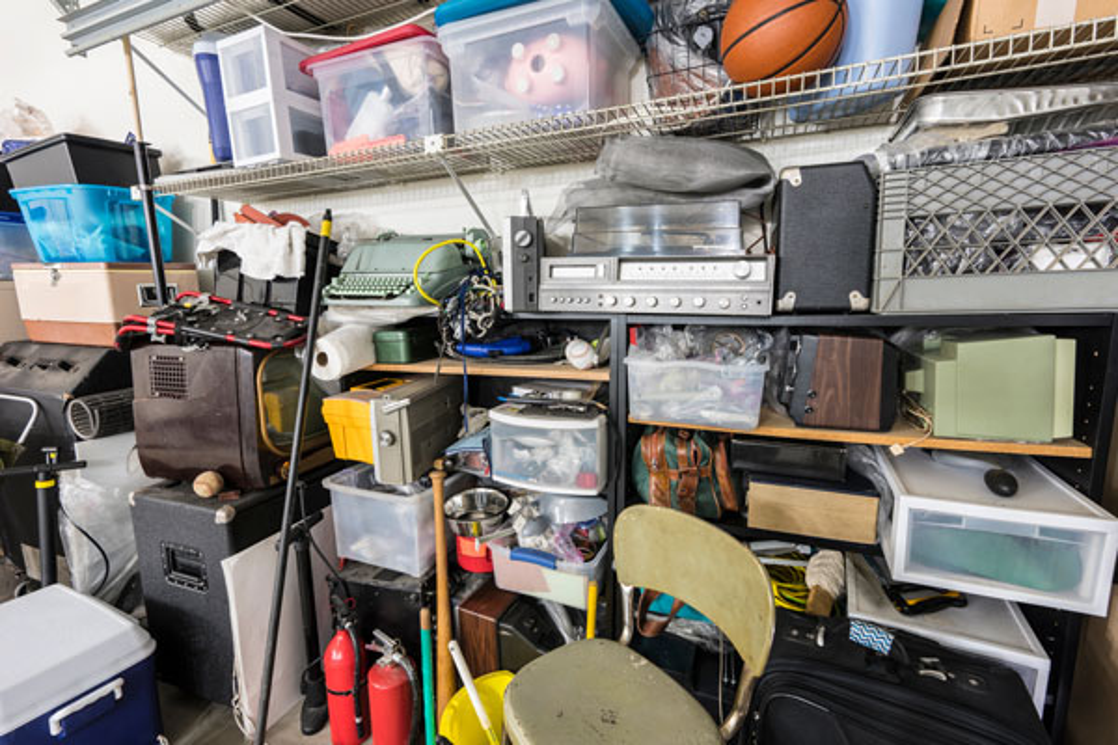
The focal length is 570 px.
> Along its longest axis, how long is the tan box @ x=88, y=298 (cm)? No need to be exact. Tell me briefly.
I make the tan box @ x=88, y=298 about 48 cm.
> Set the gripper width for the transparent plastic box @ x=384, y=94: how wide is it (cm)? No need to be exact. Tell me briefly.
28 cm, roughly.
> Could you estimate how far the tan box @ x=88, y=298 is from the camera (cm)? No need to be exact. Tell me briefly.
148 cm or so.
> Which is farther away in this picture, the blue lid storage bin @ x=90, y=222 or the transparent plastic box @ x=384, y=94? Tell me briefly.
It would be the blue lid storage bin.
